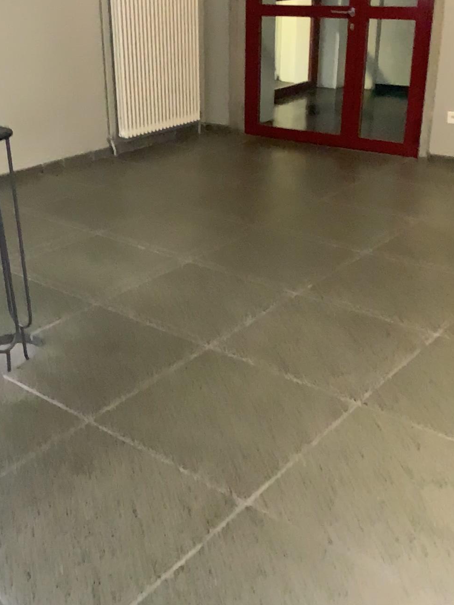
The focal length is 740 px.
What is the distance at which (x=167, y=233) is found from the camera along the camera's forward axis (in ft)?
14.2

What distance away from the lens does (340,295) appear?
3.51m

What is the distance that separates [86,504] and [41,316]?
130 centimetres

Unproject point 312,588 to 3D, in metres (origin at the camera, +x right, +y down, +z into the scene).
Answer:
(0.22, 0.73, 1.92)

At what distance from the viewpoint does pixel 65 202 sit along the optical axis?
4.89m

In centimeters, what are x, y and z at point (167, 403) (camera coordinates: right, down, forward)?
(-22, 37, 270)

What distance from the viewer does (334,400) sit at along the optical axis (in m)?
2.71

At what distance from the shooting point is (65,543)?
2054mm

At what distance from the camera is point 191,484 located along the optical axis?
230 cm

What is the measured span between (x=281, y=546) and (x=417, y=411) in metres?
0.85

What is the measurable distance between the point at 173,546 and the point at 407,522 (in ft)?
2.17

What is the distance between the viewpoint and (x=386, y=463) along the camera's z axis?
2386 millimetres

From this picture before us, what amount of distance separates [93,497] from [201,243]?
2155 mm

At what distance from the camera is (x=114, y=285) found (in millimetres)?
3636

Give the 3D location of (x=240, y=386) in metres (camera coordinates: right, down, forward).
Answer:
(0.05, 0.32, 2.80)

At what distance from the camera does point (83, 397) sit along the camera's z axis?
2731mm

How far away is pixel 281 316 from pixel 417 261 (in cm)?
100
